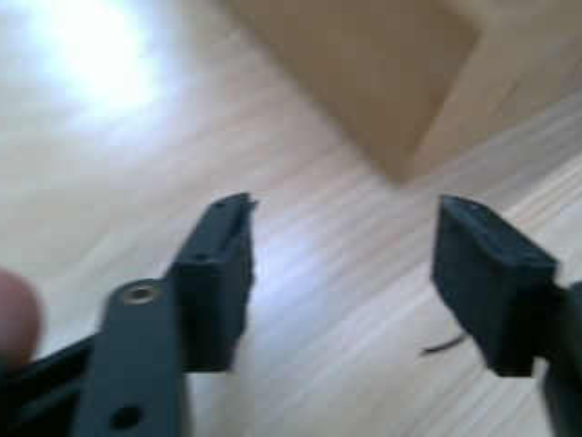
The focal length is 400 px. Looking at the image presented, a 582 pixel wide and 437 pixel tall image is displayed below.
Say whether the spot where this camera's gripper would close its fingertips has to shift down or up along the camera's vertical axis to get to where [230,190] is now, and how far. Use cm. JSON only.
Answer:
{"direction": "up", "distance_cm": 1.9}

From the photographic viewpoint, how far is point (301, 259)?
14.6cm

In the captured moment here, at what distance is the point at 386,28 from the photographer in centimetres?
14.0

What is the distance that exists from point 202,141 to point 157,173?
0.025 metres

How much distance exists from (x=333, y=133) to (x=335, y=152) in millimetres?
11

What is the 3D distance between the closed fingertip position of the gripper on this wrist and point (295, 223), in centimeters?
4.4

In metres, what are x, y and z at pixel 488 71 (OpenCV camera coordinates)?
(0.069, -0.052, 0.136)

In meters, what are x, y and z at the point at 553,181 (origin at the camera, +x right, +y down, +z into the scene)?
(0.126, -0.018, 0.184)

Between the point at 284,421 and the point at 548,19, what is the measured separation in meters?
0.159

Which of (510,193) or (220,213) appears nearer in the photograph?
(220,213)

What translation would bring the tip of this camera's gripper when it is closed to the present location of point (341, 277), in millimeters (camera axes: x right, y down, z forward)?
(5, 14, 31)

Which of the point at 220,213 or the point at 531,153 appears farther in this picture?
the point at 531,153

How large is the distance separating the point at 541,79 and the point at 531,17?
61 mm

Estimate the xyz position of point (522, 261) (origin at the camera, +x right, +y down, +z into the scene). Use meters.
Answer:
(0.042, 0.008, 0.069)

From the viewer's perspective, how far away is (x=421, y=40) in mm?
130

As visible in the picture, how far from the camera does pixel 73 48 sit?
19.3cm

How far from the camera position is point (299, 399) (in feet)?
0.398

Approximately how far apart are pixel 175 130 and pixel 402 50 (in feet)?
0.323

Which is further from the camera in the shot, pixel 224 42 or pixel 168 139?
pixel 224 42

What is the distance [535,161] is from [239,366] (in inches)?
6.66

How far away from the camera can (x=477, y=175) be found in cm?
17.9

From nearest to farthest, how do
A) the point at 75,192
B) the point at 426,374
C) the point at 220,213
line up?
the point at 220,213
the point at 426,374
the point at 75,192

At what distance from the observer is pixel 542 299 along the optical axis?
6.9 cm

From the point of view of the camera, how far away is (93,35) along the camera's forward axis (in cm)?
19.9

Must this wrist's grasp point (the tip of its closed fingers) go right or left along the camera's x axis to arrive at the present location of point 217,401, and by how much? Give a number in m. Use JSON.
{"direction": "left", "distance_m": 0.036}

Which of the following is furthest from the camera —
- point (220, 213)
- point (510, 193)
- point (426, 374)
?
point (510, 193)

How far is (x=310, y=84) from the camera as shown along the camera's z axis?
0.634 ft
